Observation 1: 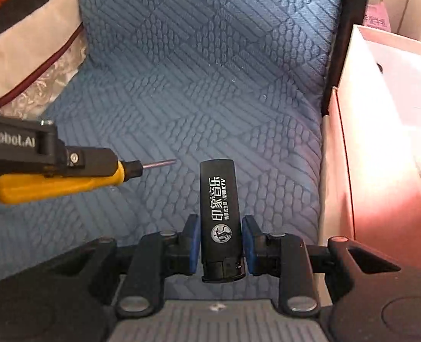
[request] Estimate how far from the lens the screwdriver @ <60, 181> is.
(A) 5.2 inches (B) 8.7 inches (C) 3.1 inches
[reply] A
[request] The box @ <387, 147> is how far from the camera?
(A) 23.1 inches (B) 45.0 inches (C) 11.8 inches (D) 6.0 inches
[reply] D
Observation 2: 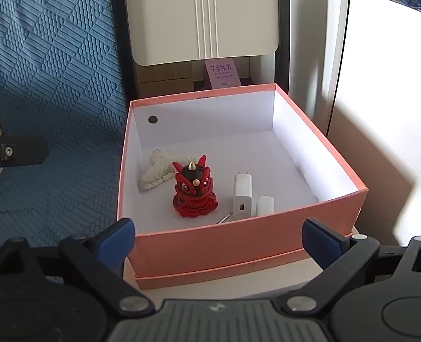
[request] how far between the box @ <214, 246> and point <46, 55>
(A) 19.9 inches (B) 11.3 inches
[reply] A
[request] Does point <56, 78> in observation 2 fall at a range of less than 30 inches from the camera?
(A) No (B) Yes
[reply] B
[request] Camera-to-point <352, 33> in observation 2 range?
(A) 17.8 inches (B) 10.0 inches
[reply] A
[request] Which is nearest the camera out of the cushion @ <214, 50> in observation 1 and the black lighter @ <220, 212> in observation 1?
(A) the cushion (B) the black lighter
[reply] B
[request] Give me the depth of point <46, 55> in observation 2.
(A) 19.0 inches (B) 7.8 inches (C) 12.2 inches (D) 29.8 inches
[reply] A
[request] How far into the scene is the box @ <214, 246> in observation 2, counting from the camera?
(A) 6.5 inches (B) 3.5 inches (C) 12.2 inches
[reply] C
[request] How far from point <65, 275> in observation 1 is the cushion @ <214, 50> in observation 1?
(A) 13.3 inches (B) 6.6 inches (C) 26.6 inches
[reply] A
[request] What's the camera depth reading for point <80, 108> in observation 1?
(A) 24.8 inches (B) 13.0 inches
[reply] B
